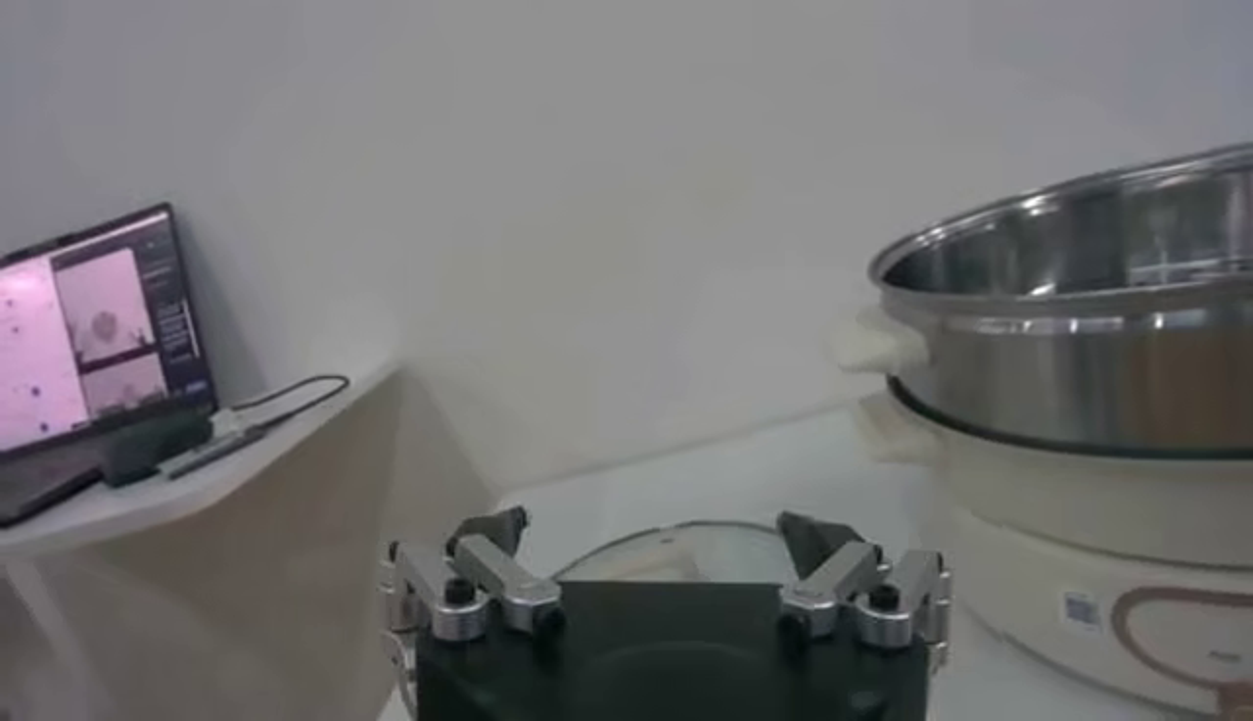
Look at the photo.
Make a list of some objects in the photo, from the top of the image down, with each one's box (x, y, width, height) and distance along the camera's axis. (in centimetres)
1. white electric steamer pot: [834, 147, 419, 572]; 26.7 cm
2. laptop: [0, 206, 217, 321]; 75.8 cm

